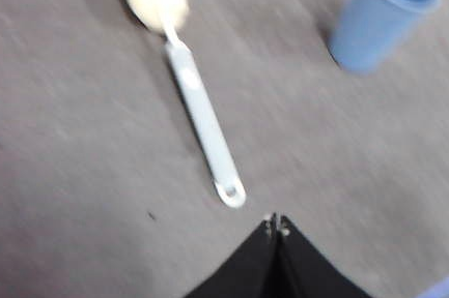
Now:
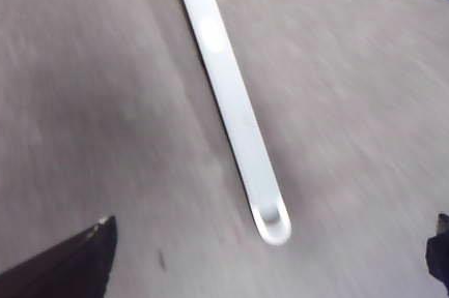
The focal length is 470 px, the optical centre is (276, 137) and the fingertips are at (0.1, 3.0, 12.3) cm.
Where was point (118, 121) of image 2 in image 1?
[122, 131]
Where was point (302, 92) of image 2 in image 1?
[252, 120]
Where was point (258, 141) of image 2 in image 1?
[222, 144]
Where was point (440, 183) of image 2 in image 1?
[350, 178]
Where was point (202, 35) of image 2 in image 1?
[183, 79]
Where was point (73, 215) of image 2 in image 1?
[88, 184]
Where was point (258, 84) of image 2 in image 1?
[221, 114]
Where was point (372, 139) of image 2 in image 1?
[301, 148]
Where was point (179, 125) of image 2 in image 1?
[165, 135]
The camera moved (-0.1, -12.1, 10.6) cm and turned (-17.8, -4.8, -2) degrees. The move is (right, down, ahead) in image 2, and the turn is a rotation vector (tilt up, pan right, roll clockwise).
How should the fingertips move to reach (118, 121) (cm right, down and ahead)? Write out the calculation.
In image 1: (122, 131)
Lens distortion: small
Without the rotation = (122, 131) rotated by (17.8, 4.8, 2) degrees = (161, -24)
Shift in y = -24 − 121 = -145 px
Pixels from centre = -24 − 137 = -161 px
Depth = (focal length × move down − pixels from centre × move ahead) / shift = (470 × (-12.1) − (-161) × 10.6) / (-145) = (-5687 − (-1706.6)) / (-145) = -3980.4 / (-145) = 27.5 cm
Right of the camera = (x − centre x) × depth / focal length = (118 − 276) × 27.5 / 470 = -9.2 cm
Down from the camera = (y − centre y) × depth / focal length = (121 − 137) × 27.5 / 470 = -0.9 cm
From the fingertips = (right, down, depth) − fingertips = (-9.2, -0.9, 27.5) − (0.1, 3.0, 12.3) = (-9.3, -3.9, 15.2) cm
Between the fingers? no
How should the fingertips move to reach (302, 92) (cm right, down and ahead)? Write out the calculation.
In image 1: (252, 120)
Lens distortion: small
Without the rotation = (252, 120) rotated by (17.8, 4.8, 2) degrees = (295, -33)
Shift in y = -33 − 92 = -125 px
Pixels from centre = -33 − 137 = -170 px
Depth = (focal length × move down − pixels from centre × move ahead) / shift = (470 × (-12.1) − (-170) × 10.6) / (-125) = (-5687 − (-1802)) / (-125) = -3885 / (-125) = 31.1 cm
Right of the camera = (x − centre x) × depth / focal length = (302 − 276) × 31.1 / 470 = 1.7 cm
Down from the camera = (y − centre y) × depth / focal length = (92 − 137) × 31.1 / 470 = -3.0 cm
From the fingertips = (right, down, depth) − fingertips = (1.7, -3.0, 31.1) − (0.1, 3.0, 12.3) = (1.6, -6.0, 18.8) cm
Between the fingers? no
